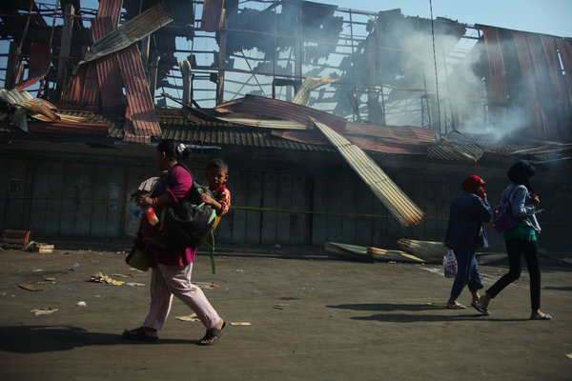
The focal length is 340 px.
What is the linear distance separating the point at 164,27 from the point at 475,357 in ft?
50.5

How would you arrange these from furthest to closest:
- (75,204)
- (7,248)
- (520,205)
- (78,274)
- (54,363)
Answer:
(75,204)
(7,248)
(78,274)
(520,205)
(54,363)

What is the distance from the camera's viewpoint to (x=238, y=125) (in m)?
10.9

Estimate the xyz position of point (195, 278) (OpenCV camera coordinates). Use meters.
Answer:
(-1.58, 1.54, 5.93)

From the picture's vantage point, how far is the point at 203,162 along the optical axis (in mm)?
11078

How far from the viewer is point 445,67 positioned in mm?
15062

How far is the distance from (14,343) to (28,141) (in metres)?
9.05

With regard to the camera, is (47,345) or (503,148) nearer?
(47,345)

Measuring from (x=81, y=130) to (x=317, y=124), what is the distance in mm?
6728

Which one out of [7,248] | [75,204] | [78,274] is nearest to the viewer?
[78,274]

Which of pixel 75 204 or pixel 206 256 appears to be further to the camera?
pixel 75 204

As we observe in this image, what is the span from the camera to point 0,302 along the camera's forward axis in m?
3.81

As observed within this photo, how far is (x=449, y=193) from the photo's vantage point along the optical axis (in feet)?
41.5

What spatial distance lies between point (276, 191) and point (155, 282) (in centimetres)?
884

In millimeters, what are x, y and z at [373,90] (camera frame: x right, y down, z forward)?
(3747, -4320, 14570)

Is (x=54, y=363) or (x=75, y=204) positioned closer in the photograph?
(x=54, y=363)

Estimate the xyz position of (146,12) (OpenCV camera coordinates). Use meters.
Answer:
(-5.12, -6.52, 12.45)

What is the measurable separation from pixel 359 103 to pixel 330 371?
1517 cm

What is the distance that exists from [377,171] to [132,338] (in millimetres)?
7993

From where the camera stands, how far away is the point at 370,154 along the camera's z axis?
10.4 meters

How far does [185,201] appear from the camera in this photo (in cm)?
266

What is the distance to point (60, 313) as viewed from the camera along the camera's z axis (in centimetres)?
348

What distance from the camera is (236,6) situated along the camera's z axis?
15094 mm
